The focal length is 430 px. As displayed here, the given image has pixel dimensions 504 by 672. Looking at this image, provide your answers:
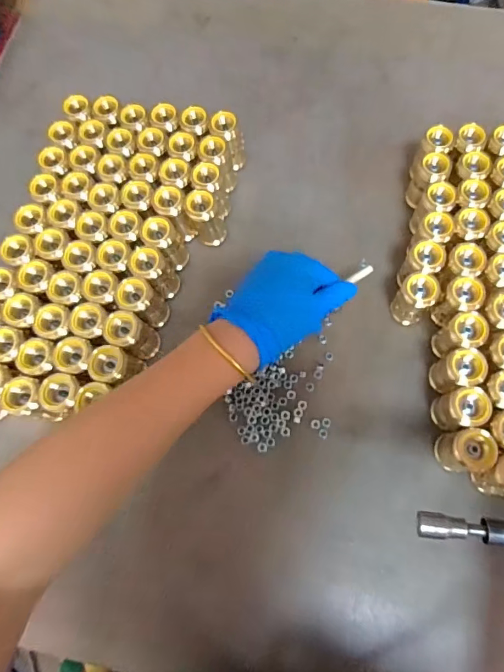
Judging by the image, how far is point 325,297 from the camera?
0.354 m

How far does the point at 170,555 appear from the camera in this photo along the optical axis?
1.259ft

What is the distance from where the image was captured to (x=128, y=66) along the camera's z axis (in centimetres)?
52.3

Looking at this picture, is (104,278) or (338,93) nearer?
(104,278)

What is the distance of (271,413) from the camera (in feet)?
1.323

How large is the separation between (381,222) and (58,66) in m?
0.439

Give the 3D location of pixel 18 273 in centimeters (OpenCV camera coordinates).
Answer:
(-21.0, -5.9, 41.0)

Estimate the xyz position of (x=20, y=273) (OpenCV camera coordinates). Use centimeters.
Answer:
(-20.8, -5.9, 41.0)

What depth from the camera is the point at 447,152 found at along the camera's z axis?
39.4cm

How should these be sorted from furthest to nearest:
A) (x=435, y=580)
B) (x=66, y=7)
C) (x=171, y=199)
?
(x=66, y=7)
(x=171, y=199)
(x=435, y=580)

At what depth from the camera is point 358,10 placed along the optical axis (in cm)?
50.9

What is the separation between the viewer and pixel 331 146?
18.07 inches

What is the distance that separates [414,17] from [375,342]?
17.14 inches

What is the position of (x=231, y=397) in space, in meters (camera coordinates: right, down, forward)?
(-0.016, 0.056, 0.409)

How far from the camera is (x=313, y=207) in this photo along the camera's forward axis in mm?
429

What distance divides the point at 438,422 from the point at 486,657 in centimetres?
17.8

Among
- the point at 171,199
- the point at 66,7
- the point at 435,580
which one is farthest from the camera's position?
the point at 66,7

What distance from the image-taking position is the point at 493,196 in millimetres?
371

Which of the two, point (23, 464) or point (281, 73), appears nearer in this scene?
point (23, 464)

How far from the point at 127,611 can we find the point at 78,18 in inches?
26.05

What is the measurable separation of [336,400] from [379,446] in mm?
55

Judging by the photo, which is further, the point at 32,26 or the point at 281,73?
the point at 32,26

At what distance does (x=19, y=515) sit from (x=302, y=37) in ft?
1.856
